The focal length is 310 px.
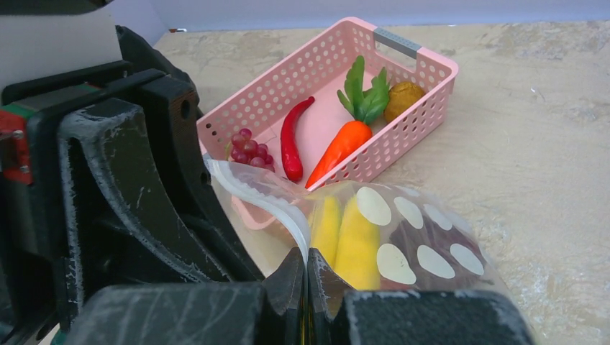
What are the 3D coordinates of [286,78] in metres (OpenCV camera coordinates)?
(-0.035, -0.146, 0.465)

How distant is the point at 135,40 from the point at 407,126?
33.5 cm

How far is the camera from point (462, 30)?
502mm

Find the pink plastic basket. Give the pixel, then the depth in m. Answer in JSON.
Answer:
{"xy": [431, 68], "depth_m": 0.377}

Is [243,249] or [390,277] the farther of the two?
[390,277]

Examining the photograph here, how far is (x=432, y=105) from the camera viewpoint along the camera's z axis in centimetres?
36.4

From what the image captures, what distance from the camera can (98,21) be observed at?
10.2cm

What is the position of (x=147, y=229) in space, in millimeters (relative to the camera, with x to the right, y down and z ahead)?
(-51, 17, 98)

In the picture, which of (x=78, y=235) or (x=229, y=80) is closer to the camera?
(x=78, y=235)

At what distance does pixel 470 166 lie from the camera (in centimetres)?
37.1

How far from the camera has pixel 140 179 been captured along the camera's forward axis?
0.313 ft

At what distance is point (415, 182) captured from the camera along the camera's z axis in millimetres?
380

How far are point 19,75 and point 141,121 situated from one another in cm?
3.0

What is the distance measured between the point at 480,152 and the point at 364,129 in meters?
0.143

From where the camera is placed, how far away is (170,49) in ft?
2.469

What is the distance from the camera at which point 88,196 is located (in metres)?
0.092

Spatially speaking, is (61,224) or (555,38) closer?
(61,224)

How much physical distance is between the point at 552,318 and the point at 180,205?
326mm

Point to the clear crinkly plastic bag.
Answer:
(431, 241)
